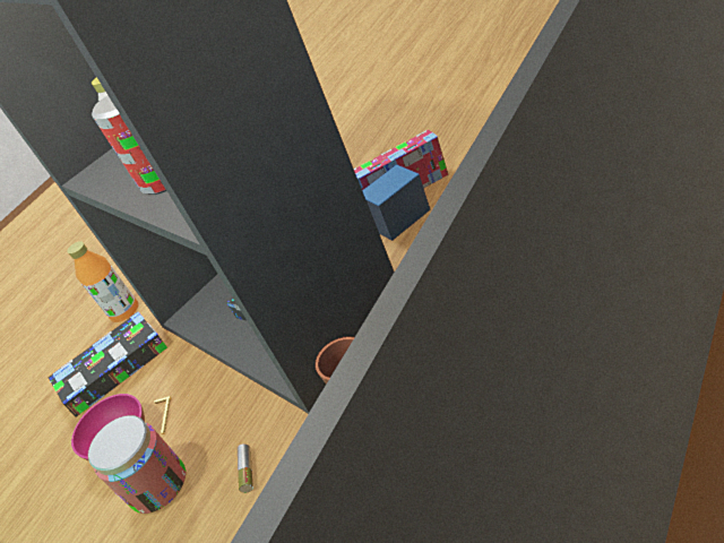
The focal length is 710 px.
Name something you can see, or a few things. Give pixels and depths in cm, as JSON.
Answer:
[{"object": "block", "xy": [396, 201], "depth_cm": 117.2}, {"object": "bottle", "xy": [103, 283], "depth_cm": 122.6}, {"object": "jar", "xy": [137, 464], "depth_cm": 89.1}, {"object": "battery", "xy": [244, 468], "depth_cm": 92.9}]

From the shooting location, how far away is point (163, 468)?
3.025 ft

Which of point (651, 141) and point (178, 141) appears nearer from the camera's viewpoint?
point (178, 141)

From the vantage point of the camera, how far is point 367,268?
0.985 meters

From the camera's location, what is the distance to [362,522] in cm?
42.8

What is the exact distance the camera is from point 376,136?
146.7 centimetres

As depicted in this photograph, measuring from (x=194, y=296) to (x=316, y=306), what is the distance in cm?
38.4

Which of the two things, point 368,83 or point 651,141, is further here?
point 368,83

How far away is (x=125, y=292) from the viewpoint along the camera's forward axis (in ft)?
4.152

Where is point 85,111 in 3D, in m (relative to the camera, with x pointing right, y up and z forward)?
(-0.394, 0.228, 1.015)

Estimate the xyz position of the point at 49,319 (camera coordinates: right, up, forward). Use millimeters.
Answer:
(-596, -92, 1358)

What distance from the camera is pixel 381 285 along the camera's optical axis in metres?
1.018

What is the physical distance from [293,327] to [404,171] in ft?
1.333

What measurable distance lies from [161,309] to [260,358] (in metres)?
0.233

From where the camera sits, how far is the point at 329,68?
1.775m

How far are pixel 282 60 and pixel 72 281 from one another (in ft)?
2.791

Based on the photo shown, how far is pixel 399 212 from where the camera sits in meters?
1.186

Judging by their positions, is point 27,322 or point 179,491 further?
point 27,322
